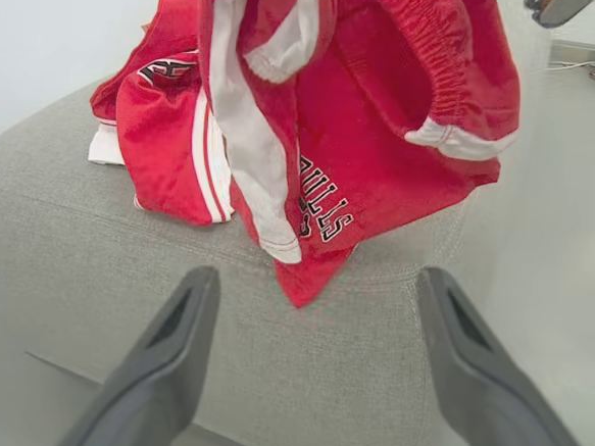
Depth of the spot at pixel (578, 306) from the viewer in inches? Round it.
30 inches
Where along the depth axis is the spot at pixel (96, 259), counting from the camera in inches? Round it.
17 inches
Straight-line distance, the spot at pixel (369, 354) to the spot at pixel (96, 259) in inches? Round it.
10 inches
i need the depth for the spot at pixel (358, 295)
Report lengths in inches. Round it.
14 inches
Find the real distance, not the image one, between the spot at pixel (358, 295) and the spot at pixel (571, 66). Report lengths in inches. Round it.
67 inches
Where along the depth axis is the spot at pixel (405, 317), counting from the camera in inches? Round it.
14 inches
